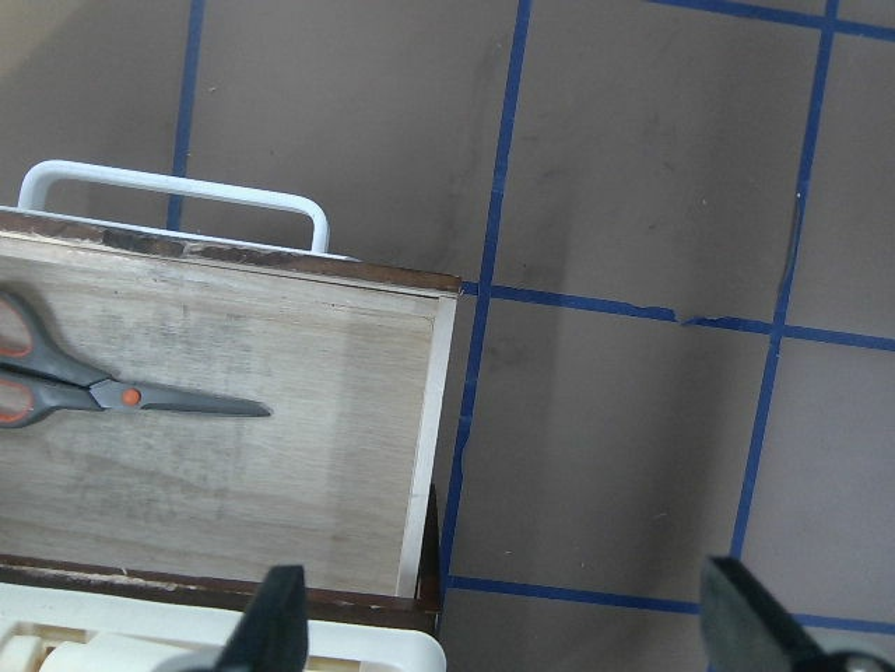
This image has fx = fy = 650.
Q1. How far is the white plastic bar handle from me, looking through this camera?
A1. 13.7 inches

Q2. is the scissors @ (45, 381) more right than the gripper fingers
A2. no

Q3. teleop check: sideways distance from claw to the white plastic bar handle?
A3. left 9.1 inches

Q4. If we only count the gripper's forward direction, how far is the scissors @ (45, 381) from the fingertips?
A4. 8.5 inches

